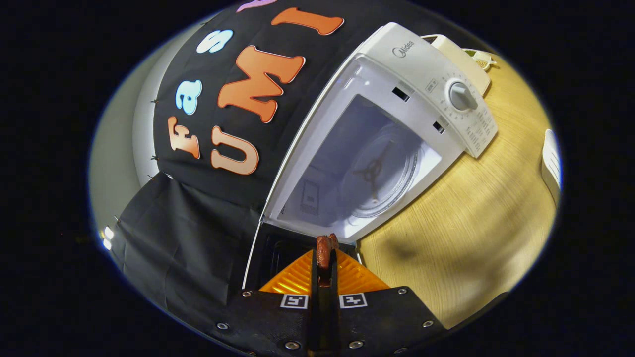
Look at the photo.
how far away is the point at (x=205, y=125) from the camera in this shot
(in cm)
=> 59.1 cm.
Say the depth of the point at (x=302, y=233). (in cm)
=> 32.3 cm.
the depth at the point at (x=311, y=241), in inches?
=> 12.2 in.
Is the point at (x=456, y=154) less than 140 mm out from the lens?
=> No.
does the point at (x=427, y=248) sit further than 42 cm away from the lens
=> No.
